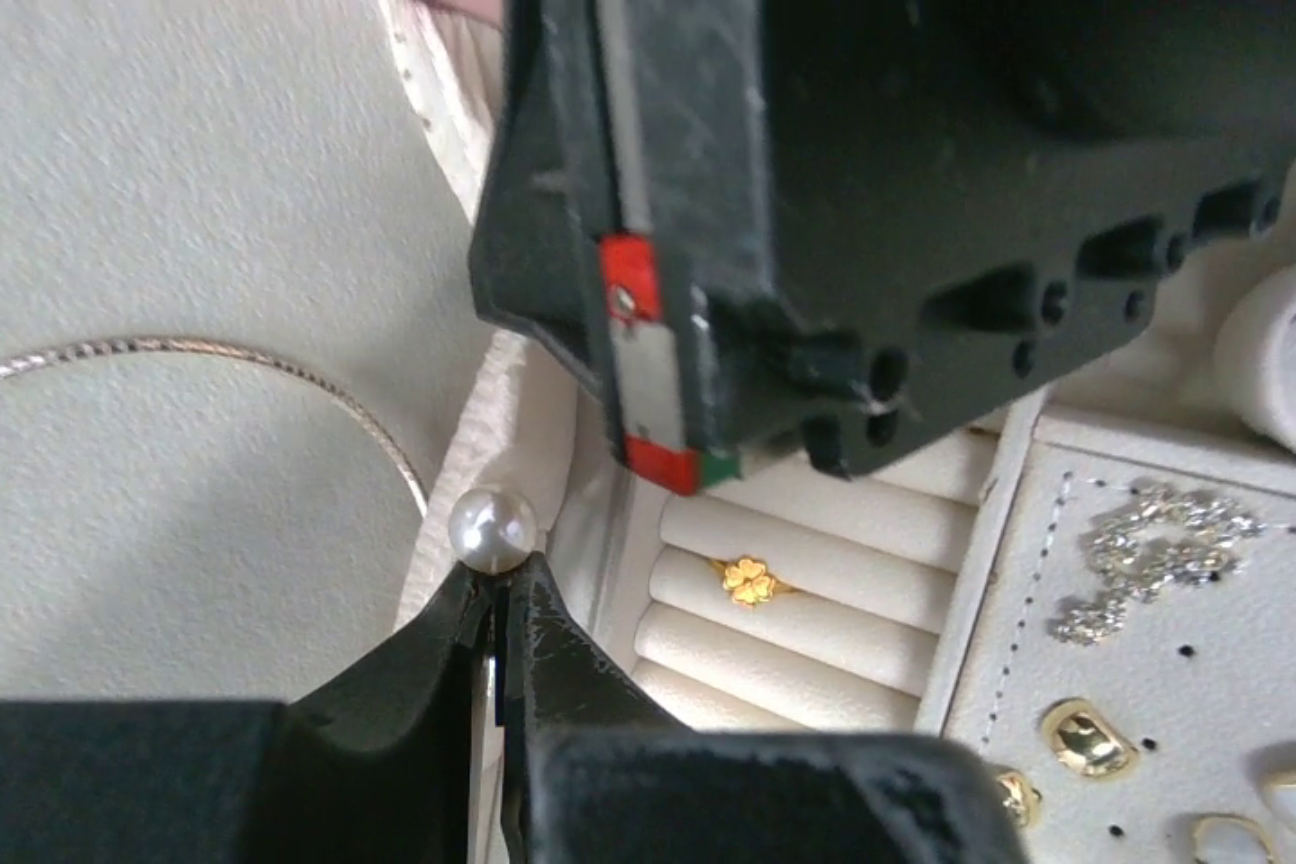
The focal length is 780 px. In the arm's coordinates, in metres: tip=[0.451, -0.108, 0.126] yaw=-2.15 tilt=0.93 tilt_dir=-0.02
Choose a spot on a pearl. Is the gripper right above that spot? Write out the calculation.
Pearl: pixel (492, 521)
Going straight down, the gripper lands at: (585, 545)
Offset right in the image ≈ 0.008 m (measured parallel to the ground, though from here the point appears left of the landing spot)
Offset up in the image ≈ 0.012 m
Image right, in the arm's axes = (cos(yaw), sin(yaw)) = (cos(-2.15), sin(-2.15)) = (-0.547, -0.837)
Image up, in the arm's axes = (-sin(yaw), cos(yaw)) = (0.837, -0.547)
Move = offset right · image right + offset up · image up = 0.008 · (-0.547, -0.837) + 0.012 · (0.837, -0.547) = (0.006, -0.013) m
Goal = tip + move = (0.451, -0.108) + (0.006, -0.013) = (0.457, -0.121) m
Distance to move = √(0.006² + (-0.013)²) = 0.014 m
Lined up (within 0.02 m)? 0.014 < 0.02, so yes
